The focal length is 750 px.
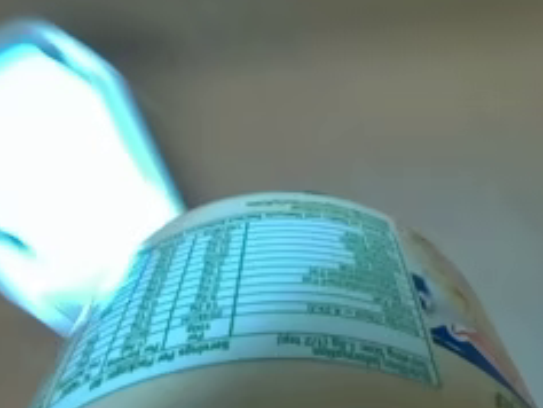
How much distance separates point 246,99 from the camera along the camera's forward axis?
0.44 metres

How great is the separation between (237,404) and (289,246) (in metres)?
0.03

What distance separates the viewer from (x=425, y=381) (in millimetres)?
74

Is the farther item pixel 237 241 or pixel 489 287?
pixel 489 287

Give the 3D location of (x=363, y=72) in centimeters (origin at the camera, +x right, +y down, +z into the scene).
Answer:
(5.4, -7.7, 42.9)

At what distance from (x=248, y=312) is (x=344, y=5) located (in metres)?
0.36

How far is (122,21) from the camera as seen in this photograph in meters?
0.45

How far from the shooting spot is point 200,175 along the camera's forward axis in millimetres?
424

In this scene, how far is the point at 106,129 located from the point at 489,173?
7.89 inches

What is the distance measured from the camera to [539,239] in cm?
37.4

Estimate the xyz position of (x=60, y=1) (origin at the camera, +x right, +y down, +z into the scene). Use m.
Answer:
(-0.120, -0.116, 0.429)

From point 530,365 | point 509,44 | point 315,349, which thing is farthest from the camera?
point 509,44

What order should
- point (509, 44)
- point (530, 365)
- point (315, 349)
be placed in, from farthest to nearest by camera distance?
point (509, 44), point (530, 365), point (315, 349)

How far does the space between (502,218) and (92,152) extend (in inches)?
8.30

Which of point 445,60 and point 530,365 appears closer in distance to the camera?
point 530,365

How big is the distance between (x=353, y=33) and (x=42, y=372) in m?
0.26

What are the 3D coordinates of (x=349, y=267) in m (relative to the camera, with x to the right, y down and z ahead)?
(0.009, 0.007, 0.088)

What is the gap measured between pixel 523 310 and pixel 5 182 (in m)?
0.26

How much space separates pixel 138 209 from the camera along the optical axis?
38.7 centimetres

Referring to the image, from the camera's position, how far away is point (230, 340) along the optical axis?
0.249 feet

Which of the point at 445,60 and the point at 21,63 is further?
the point at 445,60

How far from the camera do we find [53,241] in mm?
365

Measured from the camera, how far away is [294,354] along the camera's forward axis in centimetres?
7.4
